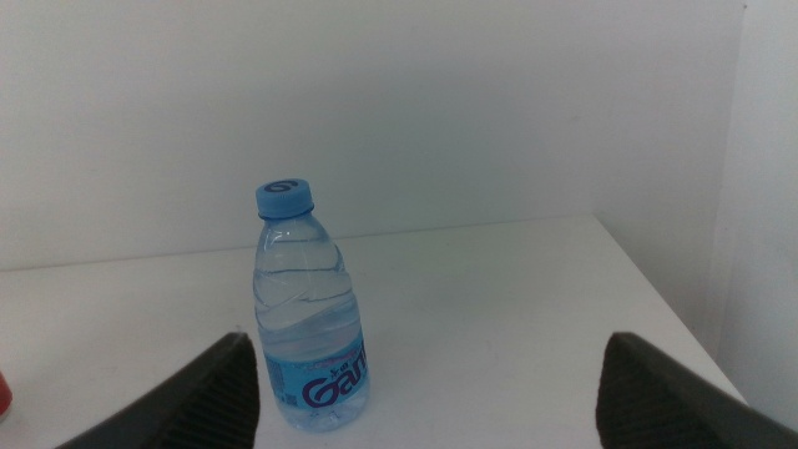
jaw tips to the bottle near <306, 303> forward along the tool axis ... 8.1 inches
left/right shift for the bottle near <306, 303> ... 2.5 inches left
